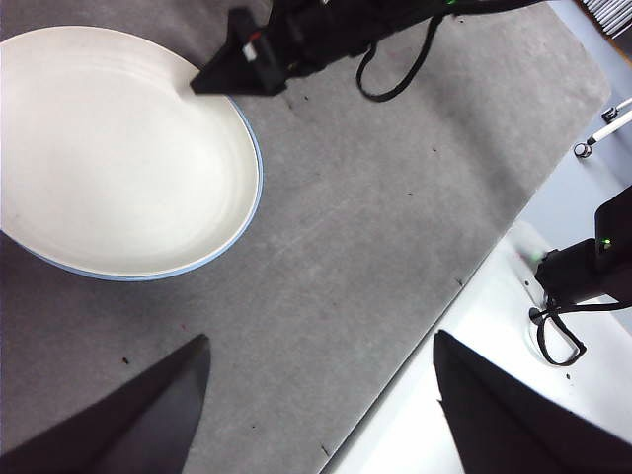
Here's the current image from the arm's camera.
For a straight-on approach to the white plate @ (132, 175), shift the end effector 14 cm left and 0 cm up.
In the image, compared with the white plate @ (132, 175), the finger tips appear lower.
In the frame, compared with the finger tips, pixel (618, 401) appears lower.
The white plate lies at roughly 32 cm from the camera.
